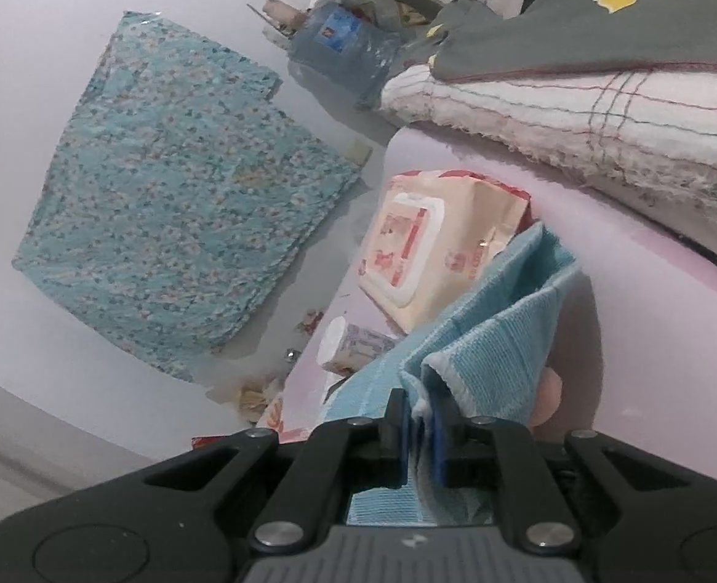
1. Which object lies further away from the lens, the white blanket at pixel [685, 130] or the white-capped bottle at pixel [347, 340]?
white-capped bottle
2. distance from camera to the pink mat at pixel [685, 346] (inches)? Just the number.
6.2
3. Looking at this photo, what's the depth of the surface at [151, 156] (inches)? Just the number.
66.3
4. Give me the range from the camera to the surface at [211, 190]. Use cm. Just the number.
176.6
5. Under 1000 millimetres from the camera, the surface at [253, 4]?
nope
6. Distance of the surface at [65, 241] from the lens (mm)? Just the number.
1750
